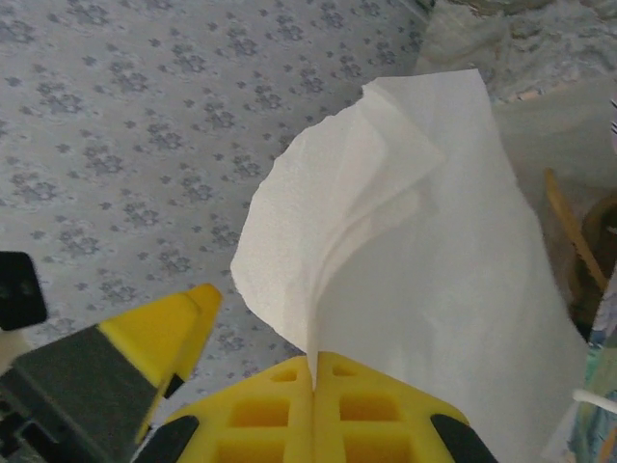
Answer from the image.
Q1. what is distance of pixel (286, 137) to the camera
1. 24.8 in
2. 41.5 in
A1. 1

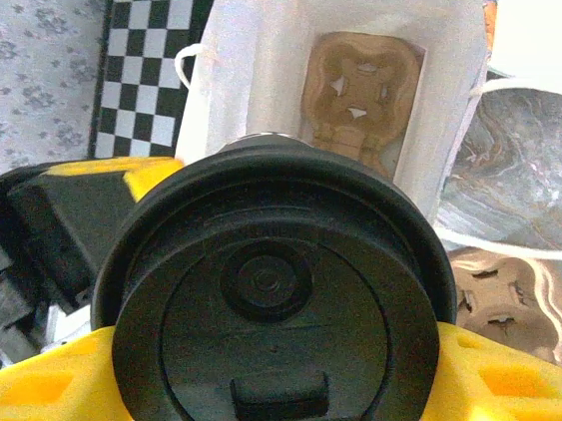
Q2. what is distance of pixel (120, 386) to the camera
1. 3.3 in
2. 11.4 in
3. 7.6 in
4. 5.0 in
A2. 1

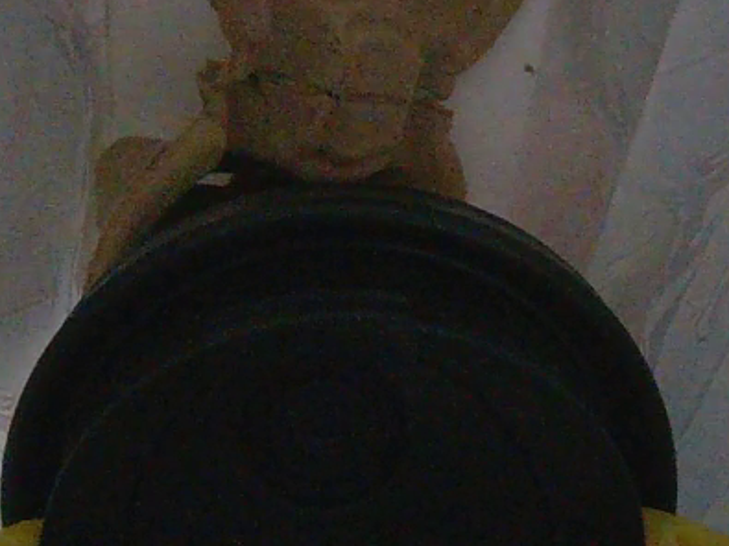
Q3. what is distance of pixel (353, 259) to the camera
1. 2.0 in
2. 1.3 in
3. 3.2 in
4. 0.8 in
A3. 3

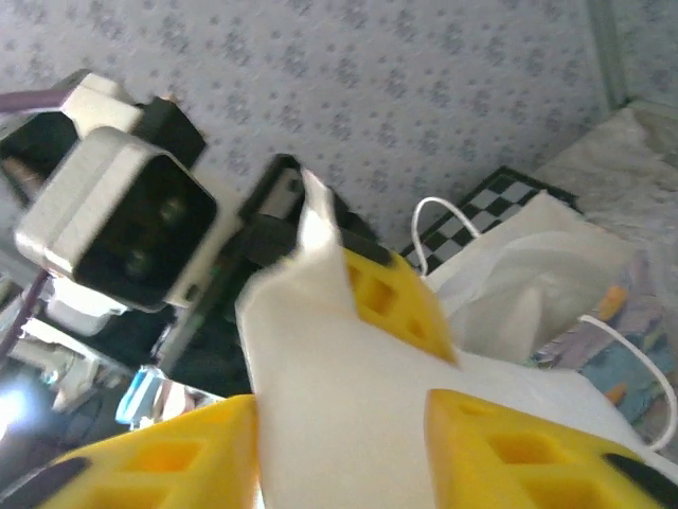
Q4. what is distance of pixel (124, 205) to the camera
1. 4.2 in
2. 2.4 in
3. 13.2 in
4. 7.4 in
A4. 1

